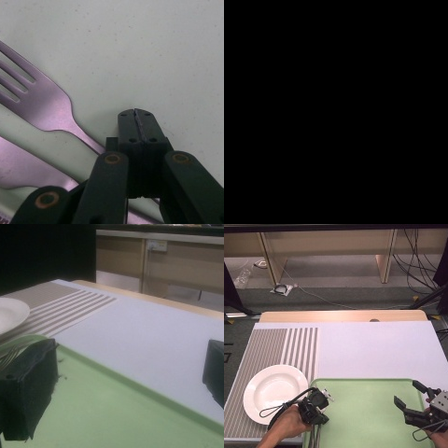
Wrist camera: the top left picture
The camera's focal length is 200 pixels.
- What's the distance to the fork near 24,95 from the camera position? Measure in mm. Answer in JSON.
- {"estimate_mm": 104}
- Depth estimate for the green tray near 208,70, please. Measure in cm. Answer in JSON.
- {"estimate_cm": 12.1}
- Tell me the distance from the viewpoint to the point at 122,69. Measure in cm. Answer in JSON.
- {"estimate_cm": 11.2}
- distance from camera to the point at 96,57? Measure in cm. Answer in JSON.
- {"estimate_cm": 11.0}
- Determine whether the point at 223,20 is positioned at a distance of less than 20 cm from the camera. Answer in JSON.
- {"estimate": true}
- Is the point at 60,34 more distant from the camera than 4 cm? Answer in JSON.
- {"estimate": true}
